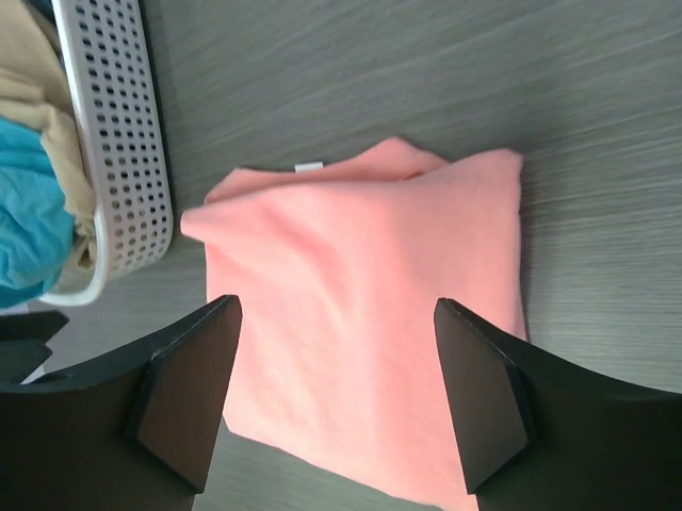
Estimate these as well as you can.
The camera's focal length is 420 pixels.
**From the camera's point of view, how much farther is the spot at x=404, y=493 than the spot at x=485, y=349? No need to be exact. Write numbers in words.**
One hundred seventy-six millimetres.

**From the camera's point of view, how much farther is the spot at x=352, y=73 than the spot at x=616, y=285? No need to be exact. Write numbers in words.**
Sixty-two millimetres.

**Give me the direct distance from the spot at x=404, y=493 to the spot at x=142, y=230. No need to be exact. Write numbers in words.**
Two hundred ninety-five millimetres.

